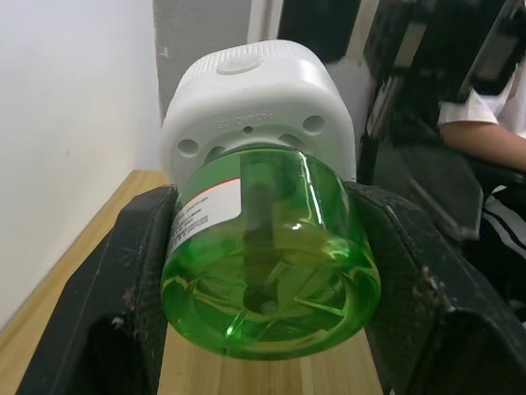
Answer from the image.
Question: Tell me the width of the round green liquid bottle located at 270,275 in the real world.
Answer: 3.9 centimetres.

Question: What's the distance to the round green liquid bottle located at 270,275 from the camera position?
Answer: 7.0 centimetres.

